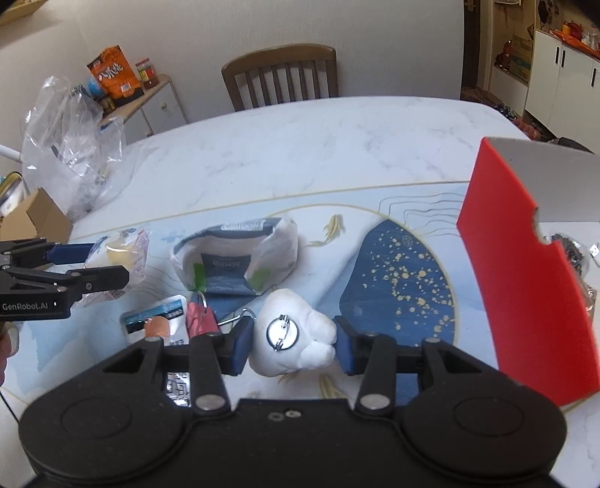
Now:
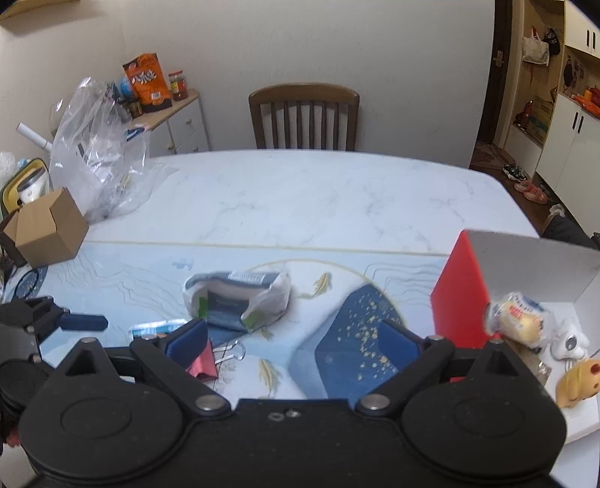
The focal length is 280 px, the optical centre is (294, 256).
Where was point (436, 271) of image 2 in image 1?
[457, 198]
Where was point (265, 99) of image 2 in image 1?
[238, 69]
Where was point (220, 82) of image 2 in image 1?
[189, 62]
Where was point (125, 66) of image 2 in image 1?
[89, 65]
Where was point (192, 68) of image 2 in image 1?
[158, 53]
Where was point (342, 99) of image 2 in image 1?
[319, 56]
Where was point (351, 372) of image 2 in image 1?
[387, 321]
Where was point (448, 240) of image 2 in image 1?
[460, 166]
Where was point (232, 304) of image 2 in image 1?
[232, 264]
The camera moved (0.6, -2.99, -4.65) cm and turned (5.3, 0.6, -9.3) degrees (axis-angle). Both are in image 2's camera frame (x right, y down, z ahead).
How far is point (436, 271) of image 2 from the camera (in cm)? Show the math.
Match in image 1: (457, 198)
Lens distortion: too large to triangulate
Depth ≈ 33.9 cm
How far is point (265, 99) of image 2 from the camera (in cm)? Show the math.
Match in image 1: (238, 69)
Lens distortion: too large to triangulate
Depth ≈ 101.4 cm
